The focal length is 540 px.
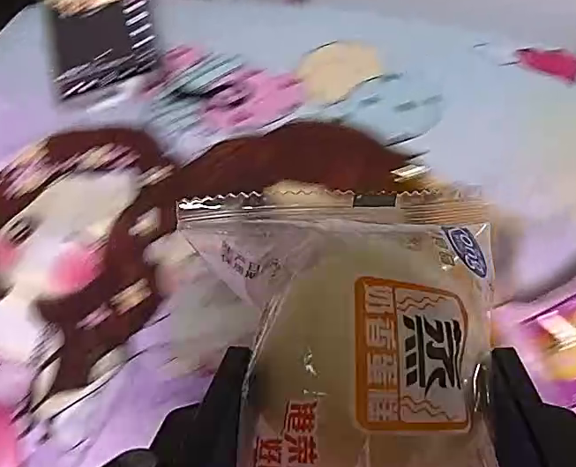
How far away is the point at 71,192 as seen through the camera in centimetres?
29.3

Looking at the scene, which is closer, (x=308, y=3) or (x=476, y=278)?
(x=476, y=278)

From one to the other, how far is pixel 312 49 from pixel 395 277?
0.287m

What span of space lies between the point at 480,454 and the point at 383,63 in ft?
0.980

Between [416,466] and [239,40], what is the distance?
0.338 meters

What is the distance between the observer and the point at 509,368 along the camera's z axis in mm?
96

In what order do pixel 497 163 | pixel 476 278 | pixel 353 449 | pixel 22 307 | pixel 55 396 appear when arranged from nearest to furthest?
1. pixel 353 449
2. pixel 476 278
3. pixel 55 396
4. pixel 22 307
5. pixel 497 163

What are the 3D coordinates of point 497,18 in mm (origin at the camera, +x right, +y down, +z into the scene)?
(167, -177, 394)

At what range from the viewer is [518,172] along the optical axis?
0.293 m

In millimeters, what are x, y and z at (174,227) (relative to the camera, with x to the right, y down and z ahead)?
(-59, -3, 279)

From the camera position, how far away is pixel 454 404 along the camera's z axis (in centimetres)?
10.0

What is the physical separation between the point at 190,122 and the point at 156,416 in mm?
178

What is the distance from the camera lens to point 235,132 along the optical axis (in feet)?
1.054

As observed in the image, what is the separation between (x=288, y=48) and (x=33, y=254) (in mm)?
217

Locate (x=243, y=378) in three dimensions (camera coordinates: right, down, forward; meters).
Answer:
(-0.009, 0.029, 0.105)

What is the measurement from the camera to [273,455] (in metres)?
0.098

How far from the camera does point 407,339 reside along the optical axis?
0.102 meters

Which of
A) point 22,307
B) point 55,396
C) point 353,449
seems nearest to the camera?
point 353,449

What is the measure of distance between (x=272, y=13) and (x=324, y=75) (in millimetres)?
89

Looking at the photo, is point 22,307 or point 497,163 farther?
point 497,163

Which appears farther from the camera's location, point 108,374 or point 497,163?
point 497,163

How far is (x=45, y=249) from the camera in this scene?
27.2 centimetres

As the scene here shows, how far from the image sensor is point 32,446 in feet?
0.729
